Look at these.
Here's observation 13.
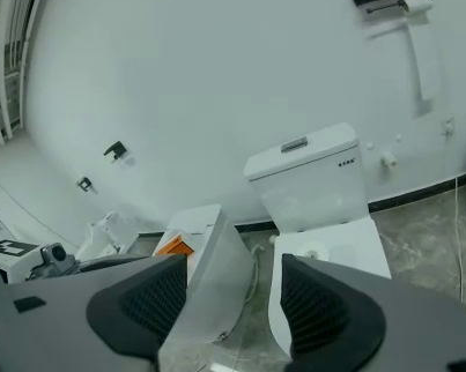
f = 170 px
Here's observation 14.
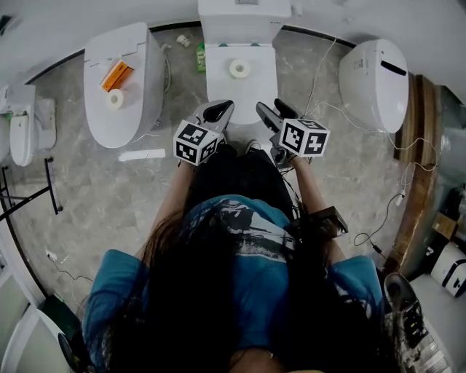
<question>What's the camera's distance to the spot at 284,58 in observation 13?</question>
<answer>58.1 cm</answer>
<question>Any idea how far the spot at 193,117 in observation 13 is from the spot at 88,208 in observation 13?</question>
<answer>289.4 cm</answer>
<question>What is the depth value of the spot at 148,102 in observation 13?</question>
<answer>90.9 cm</answer>
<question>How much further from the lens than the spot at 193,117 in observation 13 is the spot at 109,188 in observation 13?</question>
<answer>85.0 cm</answer>
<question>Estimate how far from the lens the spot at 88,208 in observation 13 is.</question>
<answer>251.2 cm</answer>
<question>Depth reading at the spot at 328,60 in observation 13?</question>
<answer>53.2 cm</answer>
